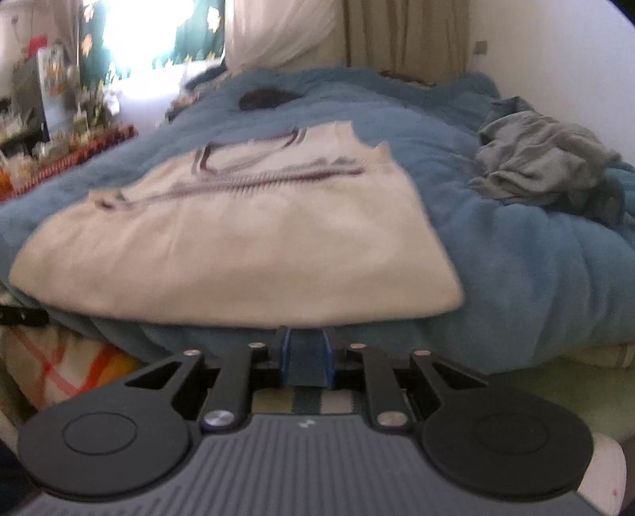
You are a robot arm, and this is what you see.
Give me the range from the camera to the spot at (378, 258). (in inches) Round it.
8 inches
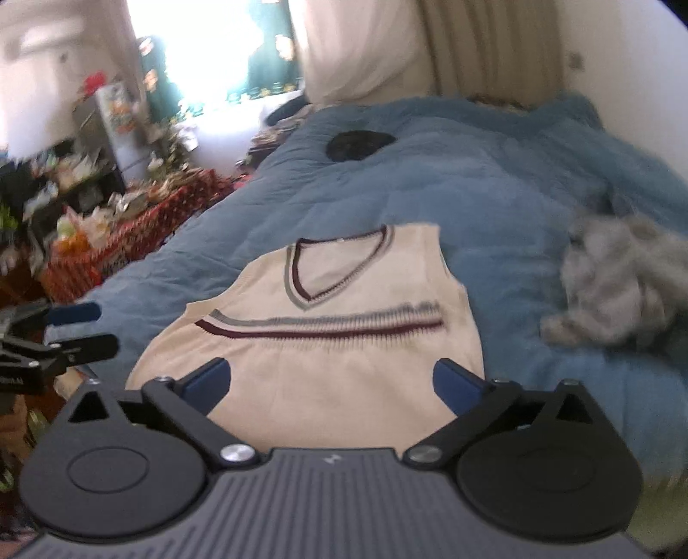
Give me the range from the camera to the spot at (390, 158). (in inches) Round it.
39 inches
